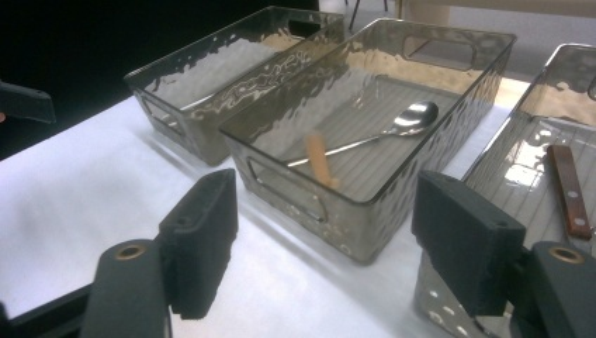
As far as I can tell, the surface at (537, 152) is 11 in from the camera.
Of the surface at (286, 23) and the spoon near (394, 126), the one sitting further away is the surface at (286, 23).
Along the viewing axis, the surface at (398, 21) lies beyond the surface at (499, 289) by 12 in.
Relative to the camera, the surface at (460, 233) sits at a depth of 3 in.
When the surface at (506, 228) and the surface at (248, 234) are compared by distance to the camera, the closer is the surface at (506, 228).
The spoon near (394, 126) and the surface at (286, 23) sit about 11 in from each other.
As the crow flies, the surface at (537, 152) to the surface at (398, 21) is 8 in.
